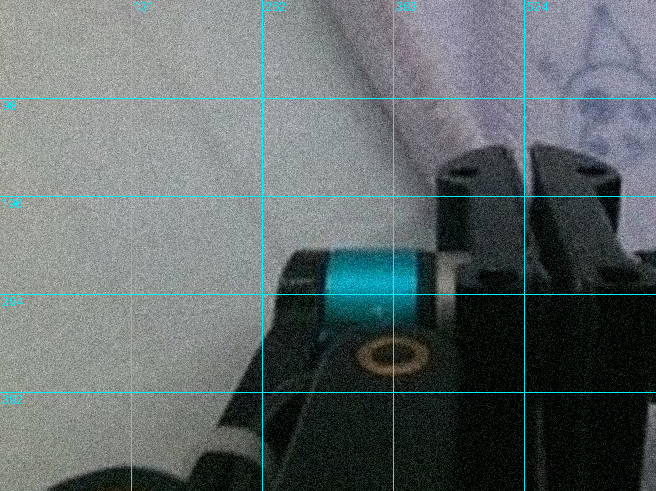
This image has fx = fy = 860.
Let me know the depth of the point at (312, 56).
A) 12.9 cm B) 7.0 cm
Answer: A
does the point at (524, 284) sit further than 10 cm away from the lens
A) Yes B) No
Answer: B
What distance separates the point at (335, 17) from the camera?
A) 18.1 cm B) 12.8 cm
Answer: B
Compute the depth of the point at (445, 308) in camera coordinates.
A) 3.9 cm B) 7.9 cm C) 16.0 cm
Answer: B
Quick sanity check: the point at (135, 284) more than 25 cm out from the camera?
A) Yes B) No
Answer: B
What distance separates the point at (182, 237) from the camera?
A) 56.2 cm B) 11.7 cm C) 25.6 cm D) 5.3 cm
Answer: B
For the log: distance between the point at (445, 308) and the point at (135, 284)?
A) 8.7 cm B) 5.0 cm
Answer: B
